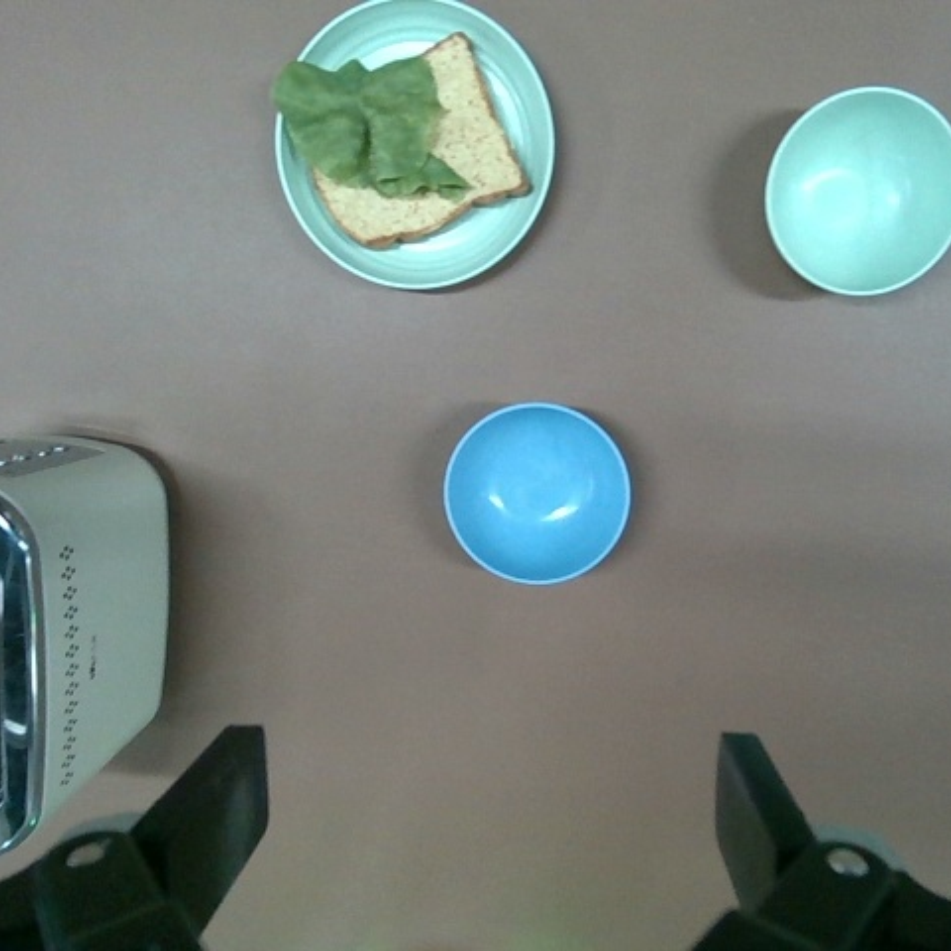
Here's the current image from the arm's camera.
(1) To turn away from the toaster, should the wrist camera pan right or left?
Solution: right
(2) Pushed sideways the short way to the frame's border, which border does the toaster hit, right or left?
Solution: left
